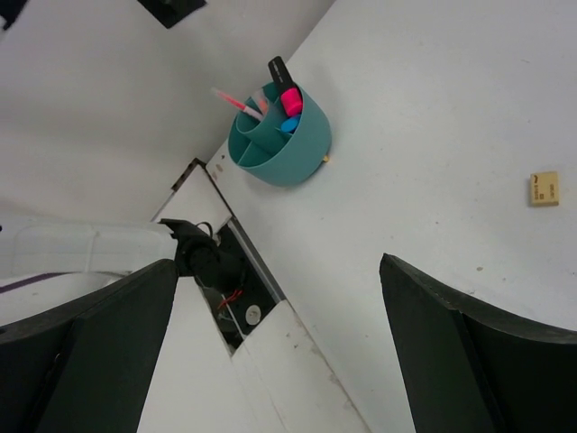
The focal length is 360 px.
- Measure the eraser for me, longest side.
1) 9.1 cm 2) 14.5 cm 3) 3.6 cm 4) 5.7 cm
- 3
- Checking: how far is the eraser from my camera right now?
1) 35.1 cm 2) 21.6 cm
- 1
